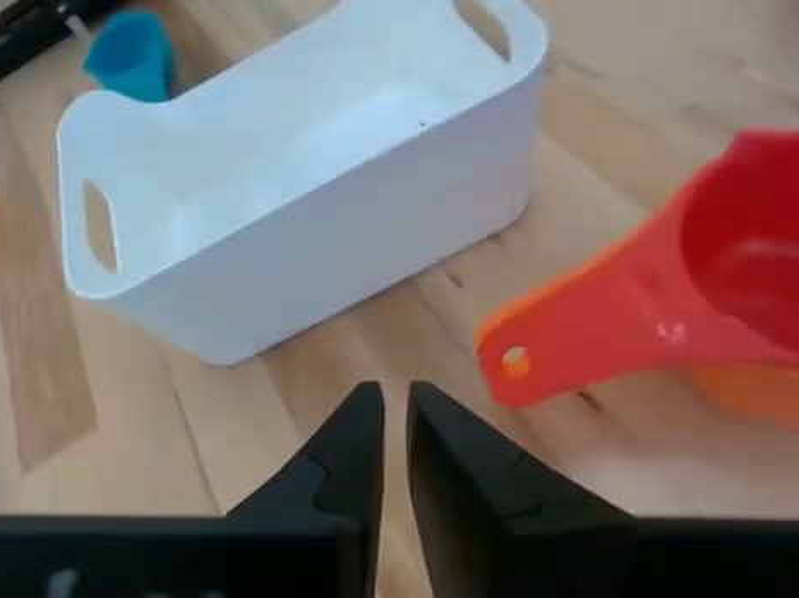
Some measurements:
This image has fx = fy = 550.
Assuming grippers parked at each side edge of the image and the closer one picks things up, will the right gripper pick up the red cup?
Answer: yes
If you cut the picture in two and binned the half without the red cup, which half, right or left, did you bin?
Answer: left
